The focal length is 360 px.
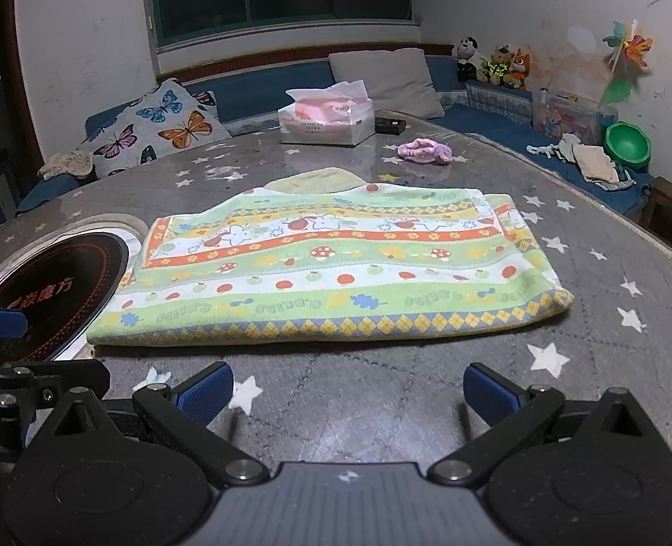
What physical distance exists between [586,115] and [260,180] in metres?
1.648

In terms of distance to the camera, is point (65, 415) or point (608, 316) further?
point (608, 316)

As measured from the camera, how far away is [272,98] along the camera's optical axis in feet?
5.685

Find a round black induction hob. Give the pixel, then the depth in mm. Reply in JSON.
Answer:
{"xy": [45, 293], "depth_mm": 268}

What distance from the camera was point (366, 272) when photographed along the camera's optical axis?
8.19 inches

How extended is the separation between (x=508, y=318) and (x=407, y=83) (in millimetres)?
1974

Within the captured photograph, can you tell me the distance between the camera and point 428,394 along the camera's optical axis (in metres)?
0.165

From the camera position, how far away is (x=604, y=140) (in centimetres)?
123.4

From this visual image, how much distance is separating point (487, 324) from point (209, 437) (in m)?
0.164

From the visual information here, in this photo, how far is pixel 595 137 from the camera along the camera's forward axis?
1262 mm

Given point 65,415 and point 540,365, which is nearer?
point 65,415

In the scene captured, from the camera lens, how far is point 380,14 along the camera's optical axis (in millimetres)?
2372

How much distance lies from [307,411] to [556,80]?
2.182 metres

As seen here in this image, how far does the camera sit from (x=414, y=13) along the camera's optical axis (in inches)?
94.69

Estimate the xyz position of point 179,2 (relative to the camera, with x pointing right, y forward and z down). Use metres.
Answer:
(-1.123, 1.792, -1.911)

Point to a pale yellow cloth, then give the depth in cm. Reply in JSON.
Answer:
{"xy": [316, 181], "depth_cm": 33.7}

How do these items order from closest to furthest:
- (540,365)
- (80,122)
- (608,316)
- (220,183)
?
1. (540,365)
2. (608,316)
3. (220,183)
4. (80,122)

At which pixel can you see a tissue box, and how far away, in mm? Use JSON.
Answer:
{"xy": [326, 120], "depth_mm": 463}

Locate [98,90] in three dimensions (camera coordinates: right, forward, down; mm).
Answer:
(-1298, 1434, -995)

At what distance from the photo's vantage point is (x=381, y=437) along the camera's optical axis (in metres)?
0.149

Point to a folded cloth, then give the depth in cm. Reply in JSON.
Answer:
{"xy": [333, 269], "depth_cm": 21.2}

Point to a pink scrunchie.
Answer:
(424, 149)
